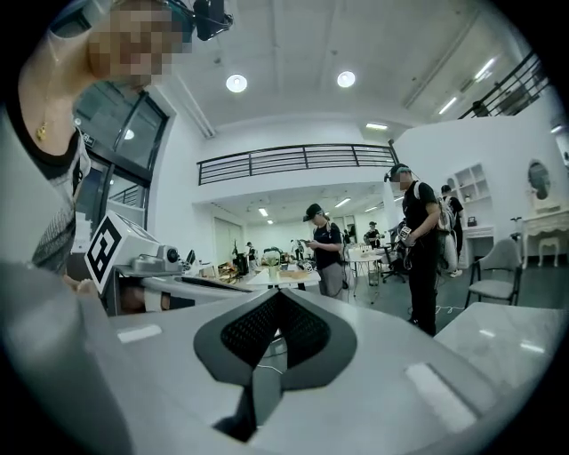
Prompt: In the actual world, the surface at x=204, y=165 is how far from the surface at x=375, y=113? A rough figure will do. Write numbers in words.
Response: six hundred four centimetres

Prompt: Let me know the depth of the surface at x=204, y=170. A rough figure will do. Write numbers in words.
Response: three hundred forty-five centimetres

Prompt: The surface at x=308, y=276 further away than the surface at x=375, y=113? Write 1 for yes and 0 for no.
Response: 0

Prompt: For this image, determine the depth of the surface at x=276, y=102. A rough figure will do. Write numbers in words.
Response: three hundred eleven centimetres

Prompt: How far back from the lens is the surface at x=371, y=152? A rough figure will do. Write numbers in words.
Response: three hundred thirty-six centimetres

